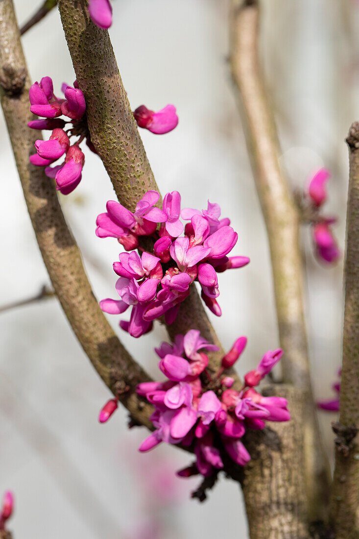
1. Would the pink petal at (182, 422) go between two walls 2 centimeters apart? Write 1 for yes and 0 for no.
1
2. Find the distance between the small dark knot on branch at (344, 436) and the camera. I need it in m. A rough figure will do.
Approx. 0.25 meters
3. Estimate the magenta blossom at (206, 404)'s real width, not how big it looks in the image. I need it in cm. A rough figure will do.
Approx. 5 centimeters
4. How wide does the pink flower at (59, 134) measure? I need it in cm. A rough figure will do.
Approx. 2 centimeters
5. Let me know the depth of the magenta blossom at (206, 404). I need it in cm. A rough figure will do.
Approx. 24 centimeters
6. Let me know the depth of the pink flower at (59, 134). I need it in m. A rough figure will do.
Approx. 0.24 meters
